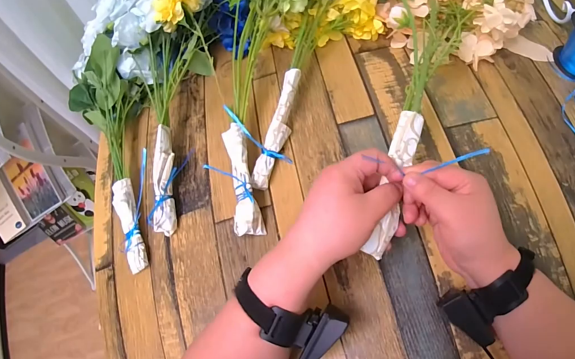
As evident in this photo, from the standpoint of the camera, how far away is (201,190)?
499mm

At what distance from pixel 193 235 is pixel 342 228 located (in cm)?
25.5

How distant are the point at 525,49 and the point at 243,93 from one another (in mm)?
466

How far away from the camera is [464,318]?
0.948ft

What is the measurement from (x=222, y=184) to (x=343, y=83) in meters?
0.232

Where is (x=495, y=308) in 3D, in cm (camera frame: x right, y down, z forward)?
(19.8, 12.4, 27.5)

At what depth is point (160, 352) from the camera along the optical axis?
419mm

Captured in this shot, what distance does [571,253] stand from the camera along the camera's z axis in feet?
1.047

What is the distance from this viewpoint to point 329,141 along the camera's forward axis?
1.556 feet

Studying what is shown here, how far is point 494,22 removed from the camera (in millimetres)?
399

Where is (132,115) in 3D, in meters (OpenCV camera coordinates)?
(-0.298, -0.126, 0.607)

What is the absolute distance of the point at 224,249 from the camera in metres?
0.451

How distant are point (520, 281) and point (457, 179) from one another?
11.7cm

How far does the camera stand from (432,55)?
0.397 metres

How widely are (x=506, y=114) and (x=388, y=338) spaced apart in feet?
1.156

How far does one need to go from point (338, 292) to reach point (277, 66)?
375 mm

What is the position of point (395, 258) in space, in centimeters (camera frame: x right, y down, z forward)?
(12.6, 9.3, 38.6)

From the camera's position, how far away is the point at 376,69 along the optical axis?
1.672 ft
